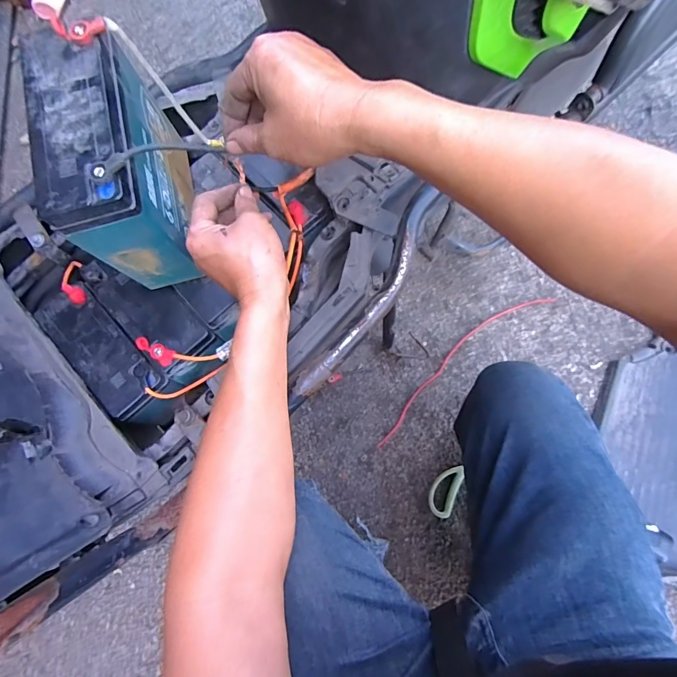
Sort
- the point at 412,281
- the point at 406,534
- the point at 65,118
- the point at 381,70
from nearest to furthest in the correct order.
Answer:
the point at 65,118
the point at 381,70
the point at 406,534
the point at 412,281

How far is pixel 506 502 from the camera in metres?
0.465

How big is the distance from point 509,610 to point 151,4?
4.883 feet

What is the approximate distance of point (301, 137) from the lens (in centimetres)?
28.5

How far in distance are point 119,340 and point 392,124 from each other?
39.3 cm

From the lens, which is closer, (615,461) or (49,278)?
(49,278)

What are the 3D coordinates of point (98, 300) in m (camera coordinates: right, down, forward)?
(-0.296, -0.045, 0.492)

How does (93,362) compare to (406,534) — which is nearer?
(93,362)

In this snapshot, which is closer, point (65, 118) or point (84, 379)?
point (65, 118)

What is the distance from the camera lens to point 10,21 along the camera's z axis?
3.560 ft

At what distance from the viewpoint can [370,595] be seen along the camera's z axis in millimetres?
352

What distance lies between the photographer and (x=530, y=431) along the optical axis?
19.50 inches

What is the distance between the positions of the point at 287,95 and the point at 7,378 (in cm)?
36.7

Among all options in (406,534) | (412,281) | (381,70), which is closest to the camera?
(381,70)

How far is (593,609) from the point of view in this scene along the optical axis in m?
0.389

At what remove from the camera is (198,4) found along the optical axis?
3.638 ft

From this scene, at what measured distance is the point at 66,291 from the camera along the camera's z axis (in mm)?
482

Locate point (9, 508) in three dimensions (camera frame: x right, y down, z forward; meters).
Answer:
(-0.290, 0.151, 0.340)

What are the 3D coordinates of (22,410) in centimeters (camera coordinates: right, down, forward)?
(-30.2, 7.0, 37.3)

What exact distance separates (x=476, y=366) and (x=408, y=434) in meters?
0.188

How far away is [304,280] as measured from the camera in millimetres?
470

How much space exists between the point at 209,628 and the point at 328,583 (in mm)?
127

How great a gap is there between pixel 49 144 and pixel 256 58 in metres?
0.184
